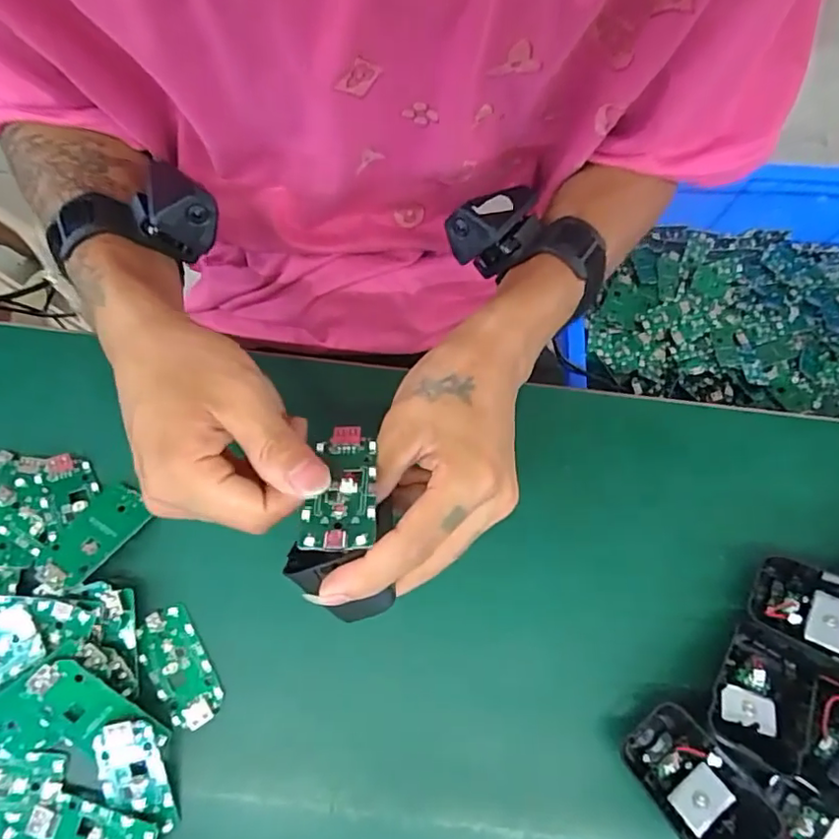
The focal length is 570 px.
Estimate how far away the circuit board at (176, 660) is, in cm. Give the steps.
Endpoints: (150, 613), (205, 724)
Real size ~ 6.8 cm
Size in the image = sqrt((205 - 150)**2 + (724 - 613)**2) = 124 px
Distance = focal length * real size / size in the image = 570 * 6.8 / 124 = 31.3 cm
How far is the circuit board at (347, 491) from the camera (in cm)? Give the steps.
Endpoints: (339, 426), (336, 552)
Real size ~ 5.6 cm
Size in the image = sqrt((339 - 336)**2 + (552 - 426)**2) = 126 px
Distance = focal length * real size / size in the image = 570 * 5.6 / 126 = 25.3 cm
